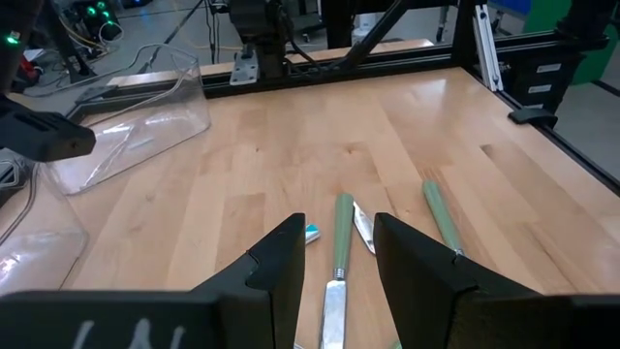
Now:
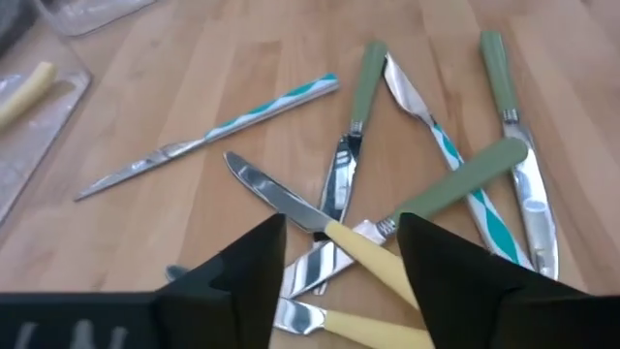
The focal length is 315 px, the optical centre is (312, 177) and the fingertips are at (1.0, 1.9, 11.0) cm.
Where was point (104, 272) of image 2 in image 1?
out of view
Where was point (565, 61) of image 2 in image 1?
[487, 204]
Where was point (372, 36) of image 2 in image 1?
[339, 187]
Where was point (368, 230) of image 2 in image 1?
out of view
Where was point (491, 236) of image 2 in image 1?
out of view
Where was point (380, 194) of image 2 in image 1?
[369, 333]
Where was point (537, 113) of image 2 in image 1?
[477, 251]
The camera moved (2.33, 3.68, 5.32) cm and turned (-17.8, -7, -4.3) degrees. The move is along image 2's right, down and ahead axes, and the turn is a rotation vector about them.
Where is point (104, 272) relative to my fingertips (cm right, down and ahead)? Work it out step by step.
In image 1: out of view, so can't triangulate
Depth by eye ≈ 20.3 cm
Right of the camera ≈ -13.6 cm
Down from the camera ≈ 6.2 cm
From the fingertips = (right, down, depth) - fingertips = (-13.6, 6.2, 20.3) - (1.0, 1.9, 11.0) = (-14.6, 4.3, 9.3) cm
Would closing now pinch that exact spot? no
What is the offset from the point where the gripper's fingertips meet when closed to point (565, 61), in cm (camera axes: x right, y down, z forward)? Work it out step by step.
In image 1: (487, 204)
Lens distortion: small
Corrected for the turn = (487, 204) rotated by (17.8, 7, 4.3) degrees = (546, 119)
Shift in y = 119 - 61 = 58 px
Pixels from centre = 119 - 177 = -58 px
Depth = (focal length · move down - pixels from centre · move ahead) / shift = (315 · 3.68 - (-58) · 5.32) / 58 = (1159.2 - (-308.56)) / 58 = 1467.76 / 58 = 25.3 cm
Right of the camera ≈ 20.6 cm
Down from the camera ≈ -9.5 cm
From the fingertips = (right, down, depth) - fingertips = (20.6, -9.5, 25.3) - (1.0, 1.9, 11.0) = (19.6, -11.4, 14.3) cm
Would closing now pinch that exact spot? no
